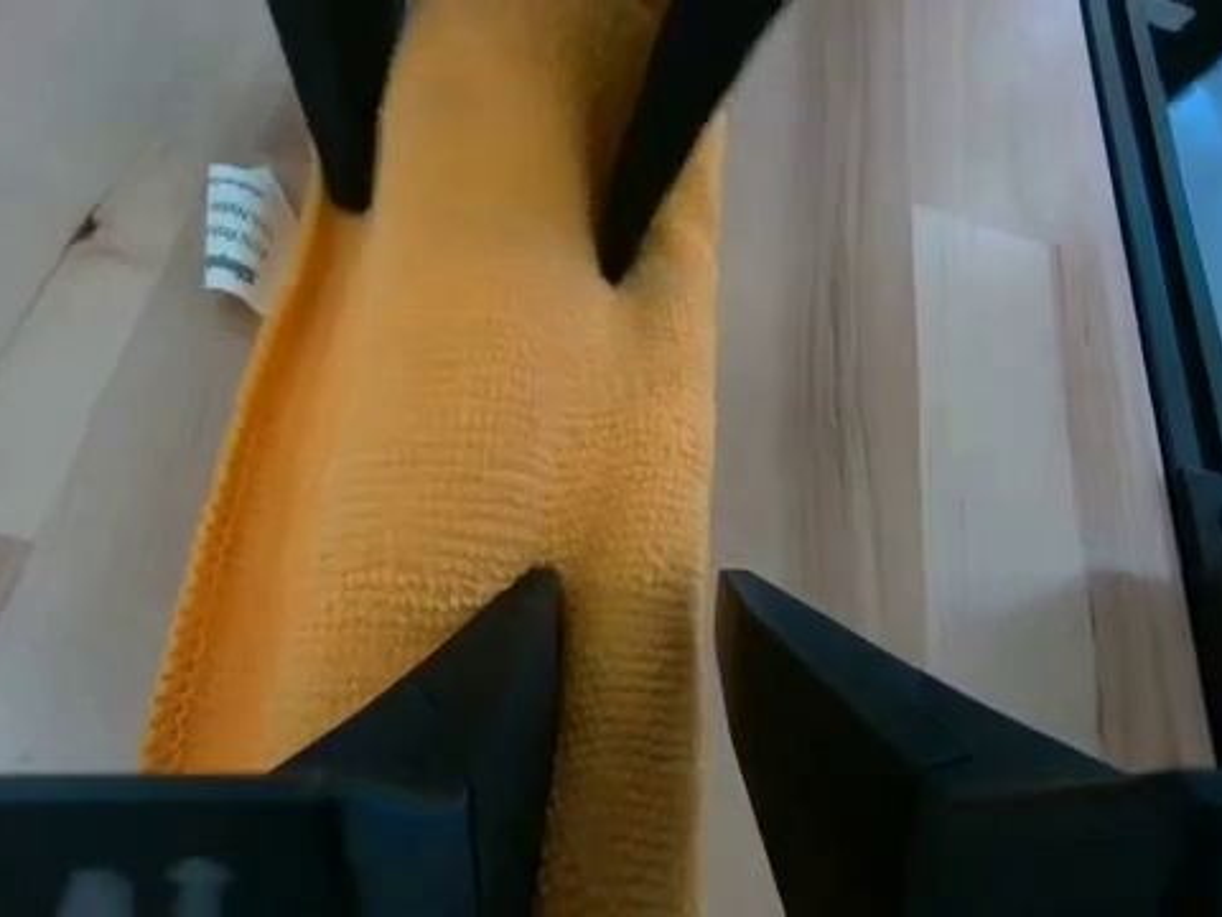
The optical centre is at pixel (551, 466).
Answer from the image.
Give the position of the white tag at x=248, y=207 in the camera frame (x right, y down, z forward), in centimeters. [-4.3, -3.6, 11.5]
